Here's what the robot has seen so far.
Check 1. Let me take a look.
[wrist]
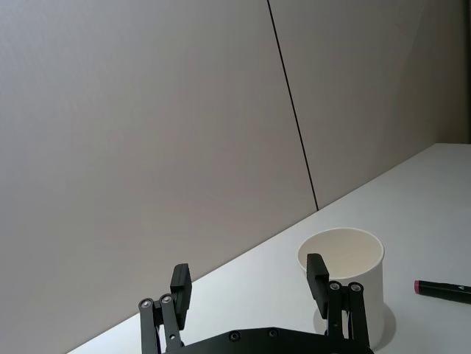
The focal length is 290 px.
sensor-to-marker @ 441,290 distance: 33cm
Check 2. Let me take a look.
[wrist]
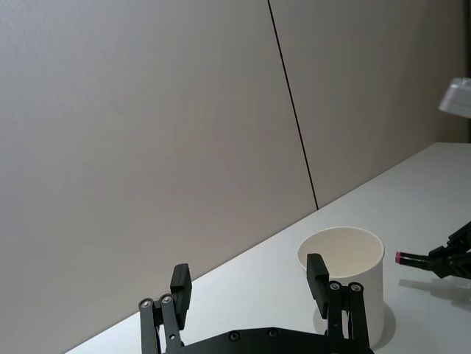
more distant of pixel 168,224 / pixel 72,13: pixel 168,224
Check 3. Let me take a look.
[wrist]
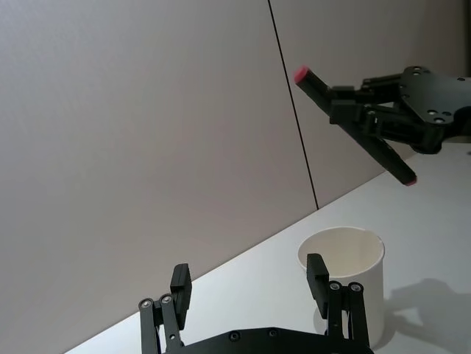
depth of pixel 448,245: 41cm
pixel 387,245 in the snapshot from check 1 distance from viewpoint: 45cm
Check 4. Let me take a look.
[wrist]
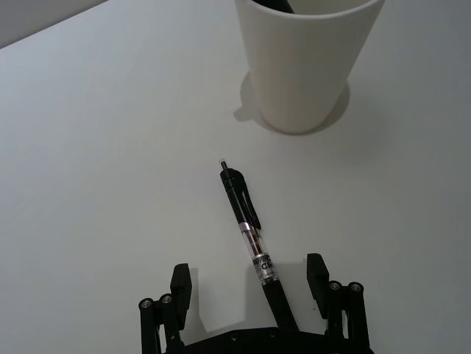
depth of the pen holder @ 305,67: 16cm
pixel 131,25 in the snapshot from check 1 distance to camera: 41cm
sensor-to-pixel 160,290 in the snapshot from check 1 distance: 49cm
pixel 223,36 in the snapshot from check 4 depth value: 28cm
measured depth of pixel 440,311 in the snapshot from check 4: 17cm
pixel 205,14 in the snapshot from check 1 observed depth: 45cm
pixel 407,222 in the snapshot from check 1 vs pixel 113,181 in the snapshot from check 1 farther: pixel 407,222 in the snapshot from check 1
